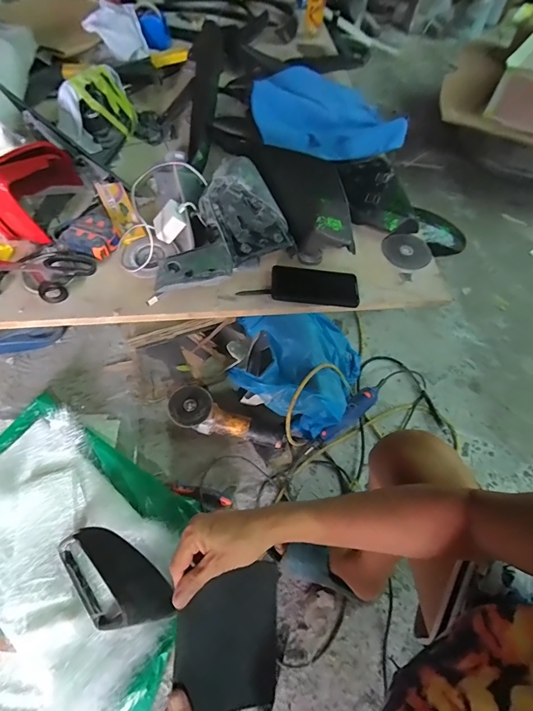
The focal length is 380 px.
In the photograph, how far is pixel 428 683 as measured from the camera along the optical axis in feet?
1.058

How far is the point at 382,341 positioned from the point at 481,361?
0.937 feet

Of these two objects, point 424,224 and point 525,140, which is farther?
point 525,140

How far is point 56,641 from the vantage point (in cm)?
66.9

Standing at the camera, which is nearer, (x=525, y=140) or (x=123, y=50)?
(x=123, y=50)

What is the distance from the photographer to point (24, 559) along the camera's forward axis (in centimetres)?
74.7

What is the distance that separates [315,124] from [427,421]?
0.808 m

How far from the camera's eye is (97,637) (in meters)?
0.688

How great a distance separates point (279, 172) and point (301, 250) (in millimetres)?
165

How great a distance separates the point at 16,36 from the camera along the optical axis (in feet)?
2.787

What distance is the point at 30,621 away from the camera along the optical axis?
68.8 cm

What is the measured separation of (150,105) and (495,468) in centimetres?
125.3

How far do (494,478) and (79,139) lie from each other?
1.211m

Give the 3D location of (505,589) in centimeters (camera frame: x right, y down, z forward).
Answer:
(27.4, 26.8, 43.3)

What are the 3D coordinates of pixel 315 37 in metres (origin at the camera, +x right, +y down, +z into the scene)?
(0.168, -1.086, 1.288)

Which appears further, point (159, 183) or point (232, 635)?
point (159, 183)

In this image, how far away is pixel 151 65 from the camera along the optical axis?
3.252 feet

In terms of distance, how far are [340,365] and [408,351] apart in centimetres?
24.6

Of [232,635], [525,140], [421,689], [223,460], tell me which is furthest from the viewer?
[525,140]

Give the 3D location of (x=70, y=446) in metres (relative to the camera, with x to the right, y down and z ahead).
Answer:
(-0.454, 0.210, 0.875)

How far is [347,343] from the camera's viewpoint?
1.083 m

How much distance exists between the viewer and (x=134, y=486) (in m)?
0.827

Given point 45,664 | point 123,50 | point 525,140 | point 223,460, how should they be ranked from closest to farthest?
1. point 45,664
2. point 223,460
3. point 123,50
4. point 525,140
